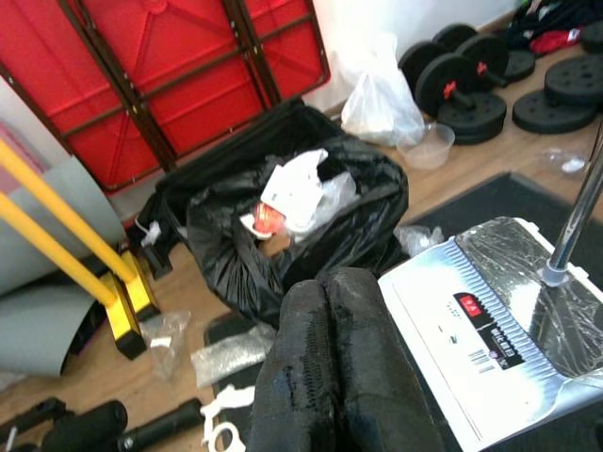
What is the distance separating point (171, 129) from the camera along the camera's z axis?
1198 millimetres

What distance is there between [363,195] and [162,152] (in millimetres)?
667

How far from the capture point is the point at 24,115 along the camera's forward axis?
41.89 inches

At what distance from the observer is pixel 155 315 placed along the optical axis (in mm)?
1048

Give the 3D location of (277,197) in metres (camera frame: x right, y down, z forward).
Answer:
(-0.073, -0.070, 0.961)

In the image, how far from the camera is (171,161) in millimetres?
1204

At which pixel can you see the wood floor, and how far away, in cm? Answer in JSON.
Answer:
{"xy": [470, 160], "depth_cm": 115.1}

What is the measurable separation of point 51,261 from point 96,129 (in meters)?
0.396

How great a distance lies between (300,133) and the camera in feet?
3.566

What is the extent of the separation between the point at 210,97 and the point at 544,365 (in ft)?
3.601

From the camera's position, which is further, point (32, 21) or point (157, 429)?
point (32, 21)

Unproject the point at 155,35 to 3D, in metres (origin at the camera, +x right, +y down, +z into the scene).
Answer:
(-0.416, -0.524, 1.050)

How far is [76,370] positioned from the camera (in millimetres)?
1037

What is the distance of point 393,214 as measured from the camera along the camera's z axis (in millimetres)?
871

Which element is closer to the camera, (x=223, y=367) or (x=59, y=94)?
(x=223, y=367)

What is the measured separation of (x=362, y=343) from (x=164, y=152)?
4.017ft

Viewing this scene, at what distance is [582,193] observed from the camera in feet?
1.472

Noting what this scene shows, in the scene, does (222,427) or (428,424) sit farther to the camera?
(222,427)
